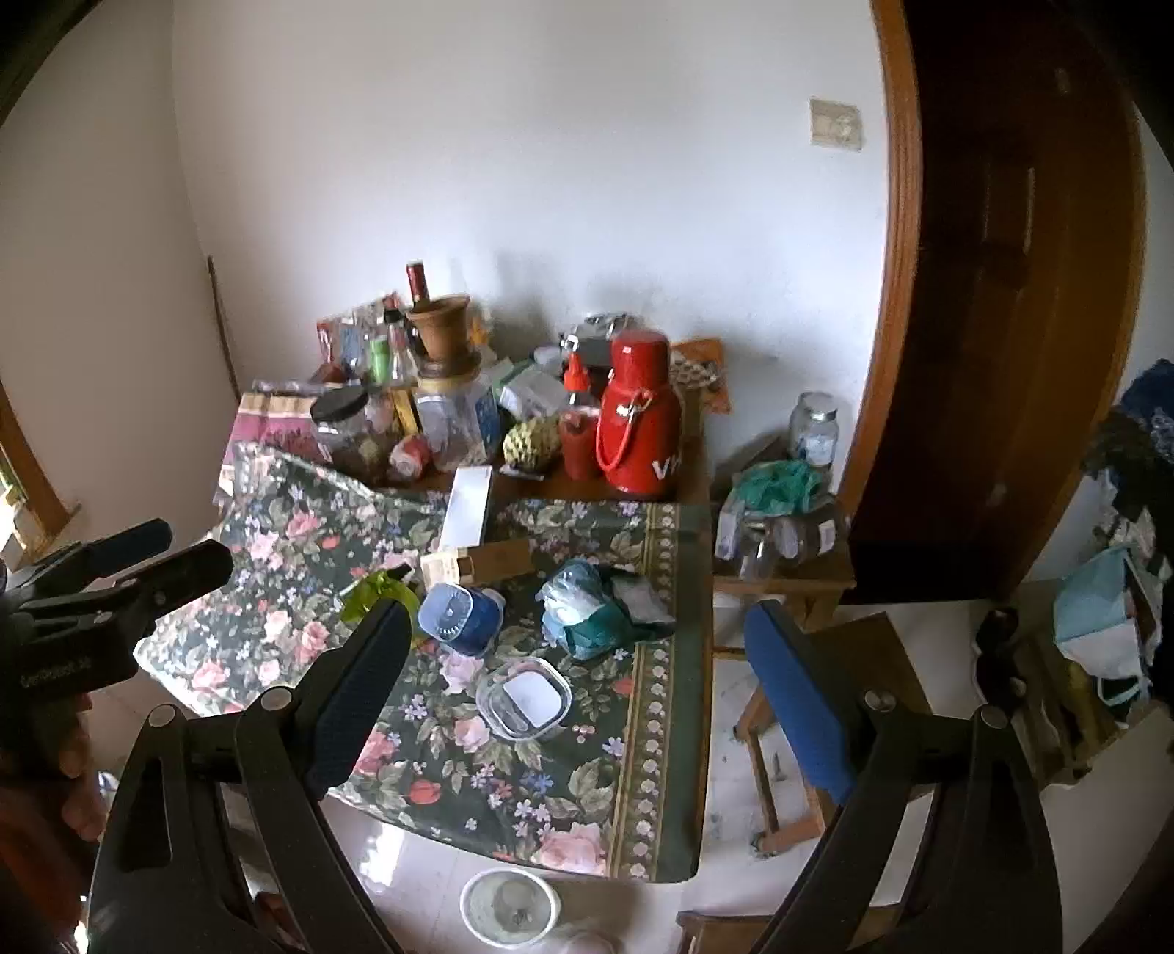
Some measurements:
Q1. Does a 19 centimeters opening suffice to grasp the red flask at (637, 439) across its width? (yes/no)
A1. Yes.

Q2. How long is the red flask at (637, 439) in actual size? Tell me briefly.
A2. It comes to about 19.2 centimeters.

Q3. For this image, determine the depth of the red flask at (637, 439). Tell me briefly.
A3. It's 48.8 centimeters away.

